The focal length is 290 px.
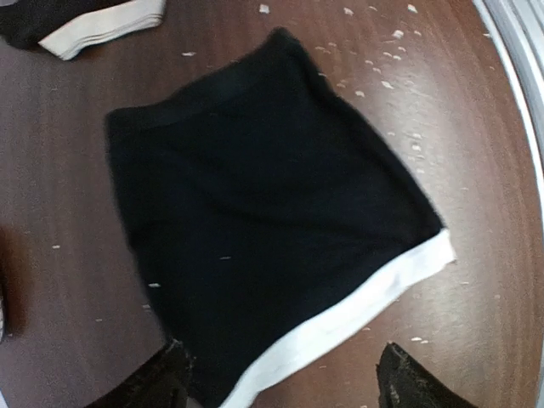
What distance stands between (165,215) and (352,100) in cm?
14.6

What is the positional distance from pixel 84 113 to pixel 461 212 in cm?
31.2

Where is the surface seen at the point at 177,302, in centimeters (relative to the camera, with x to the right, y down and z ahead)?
(-7.1, 6.2, 18.3)

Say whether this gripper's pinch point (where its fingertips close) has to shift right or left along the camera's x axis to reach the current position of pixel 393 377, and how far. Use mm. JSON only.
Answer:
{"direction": "right", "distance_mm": 36}

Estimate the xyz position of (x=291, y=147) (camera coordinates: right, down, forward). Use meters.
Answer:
(0.007, -0.041, 0.177)

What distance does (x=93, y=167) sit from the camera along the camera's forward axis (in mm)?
202

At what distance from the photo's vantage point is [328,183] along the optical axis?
17.4 centimetres

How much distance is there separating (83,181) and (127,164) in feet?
0.20

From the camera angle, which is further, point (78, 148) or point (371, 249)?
point (78, 148)

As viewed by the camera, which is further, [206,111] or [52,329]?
[52,329]

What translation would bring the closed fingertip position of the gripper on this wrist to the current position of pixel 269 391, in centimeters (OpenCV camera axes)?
(-0.9, 7.9, 9.1)

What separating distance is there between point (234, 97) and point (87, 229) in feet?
0.53

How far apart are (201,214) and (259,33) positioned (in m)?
0.14

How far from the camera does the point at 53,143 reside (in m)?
0.21

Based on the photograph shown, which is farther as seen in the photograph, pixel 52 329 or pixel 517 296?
pixel 52 329

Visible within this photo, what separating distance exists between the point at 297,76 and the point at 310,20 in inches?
2.07

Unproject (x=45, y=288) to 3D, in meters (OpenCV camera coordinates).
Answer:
(-0.233, 0.075, 0.212)

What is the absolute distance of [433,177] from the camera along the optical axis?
16.9cm

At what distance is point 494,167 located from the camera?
0.16 m

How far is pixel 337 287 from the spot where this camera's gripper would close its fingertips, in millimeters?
85

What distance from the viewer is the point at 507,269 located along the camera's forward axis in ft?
0.53

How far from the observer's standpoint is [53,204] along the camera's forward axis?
209 millimetres

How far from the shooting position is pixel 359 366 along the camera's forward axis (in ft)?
0.58

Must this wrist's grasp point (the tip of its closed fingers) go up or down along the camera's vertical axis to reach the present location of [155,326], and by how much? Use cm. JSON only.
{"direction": "down", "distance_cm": 3.5}

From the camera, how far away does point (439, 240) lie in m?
0.17
